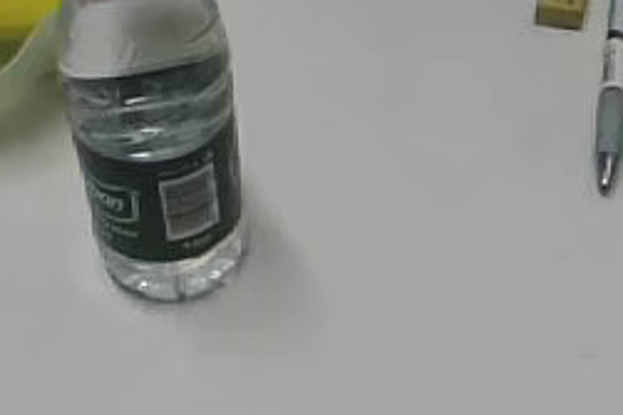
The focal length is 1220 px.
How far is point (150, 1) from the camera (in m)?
0.376
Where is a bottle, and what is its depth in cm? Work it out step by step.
Position in the image: (145, 63)
Opposite edges: (66, 85), (228, 61)
Apparent size = √((228 - 66)² + (85 - 61)²) = 164 px
Real size ≈ 5.3 cm
Distance = focal length · real size / apparent size = 1220 · 5.3 / 164 = 39.4 cm
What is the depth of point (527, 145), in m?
0.507
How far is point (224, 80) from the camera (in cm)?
40.7
